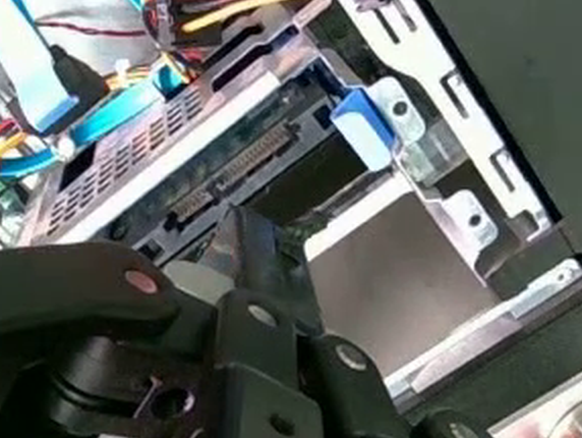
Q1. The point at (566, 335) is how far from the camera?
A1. 8.1 inches

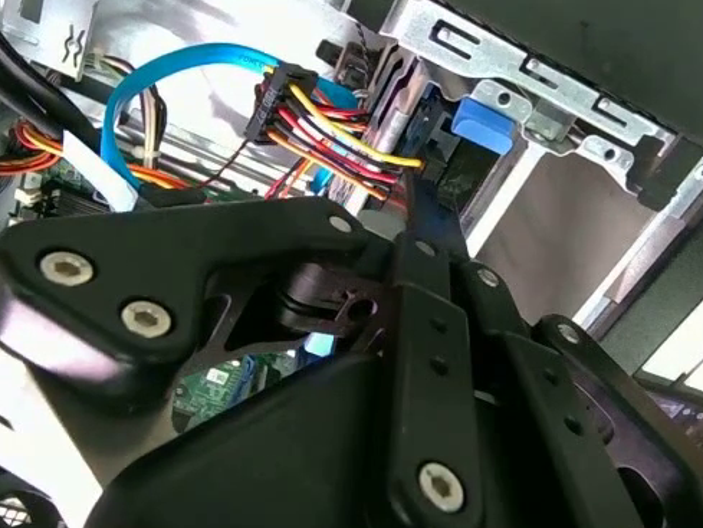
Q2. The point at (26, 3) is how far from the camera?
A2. 9.1 inches

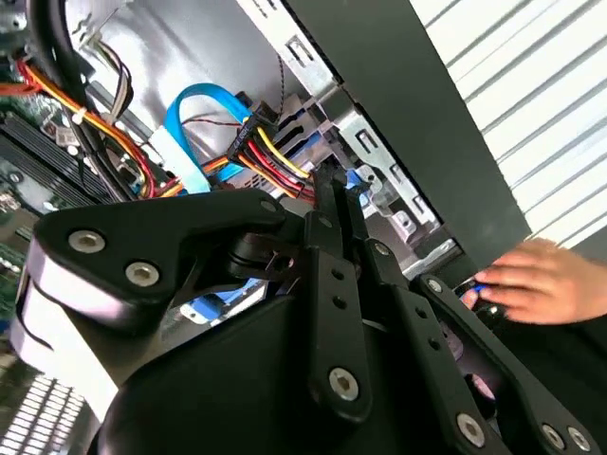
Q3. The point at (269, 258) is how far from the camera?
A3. 4.4 inches

